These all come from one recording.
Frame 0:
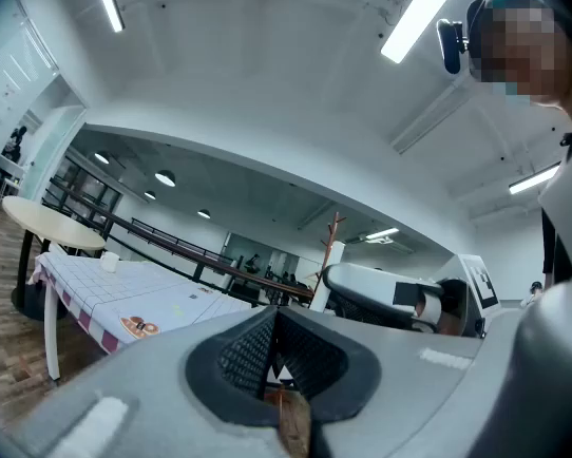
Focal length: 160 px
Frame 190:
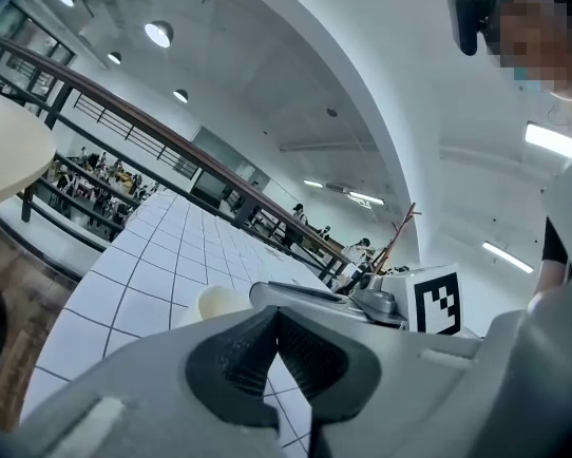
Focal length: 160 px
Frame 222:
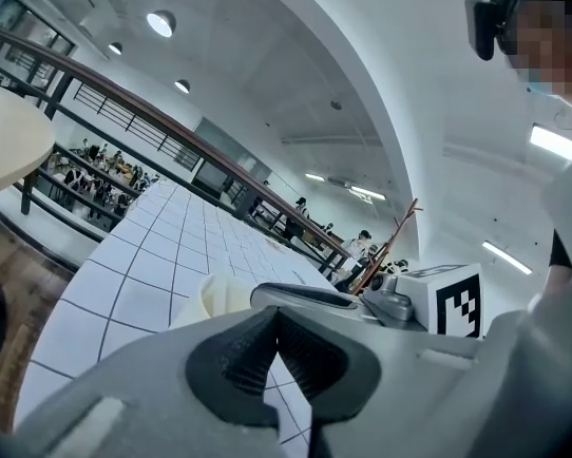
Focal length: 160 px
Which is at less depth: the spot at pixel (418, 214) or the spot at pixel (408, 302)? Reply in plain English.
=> Going with the spot at pixel (408, 302).
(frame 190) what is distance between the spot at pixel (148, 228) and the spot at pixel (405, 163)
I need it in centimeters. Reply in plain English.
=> That's roughly 216 cm.
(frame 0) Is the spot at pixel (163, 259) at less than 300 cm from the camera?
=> no
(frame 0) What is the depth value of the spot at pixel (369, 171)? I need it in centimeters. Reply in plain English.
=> It's about 197 cm away.
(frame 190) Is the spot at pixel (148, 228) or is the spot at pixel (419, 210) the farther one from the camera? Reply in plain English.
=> The spot at pixel (419, 210) is deeper.
